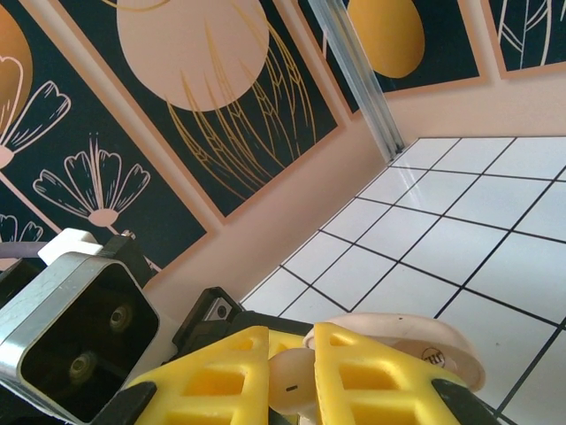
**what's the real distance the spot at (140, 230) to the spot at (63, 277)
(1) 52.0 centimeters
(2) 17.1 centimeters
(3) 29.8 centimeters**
1

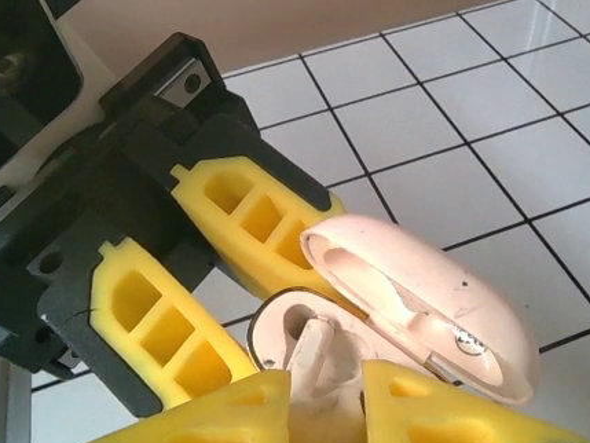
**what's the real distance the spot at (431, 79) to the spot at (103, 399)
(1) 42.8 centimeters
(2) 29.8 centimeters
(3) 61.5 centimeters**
1

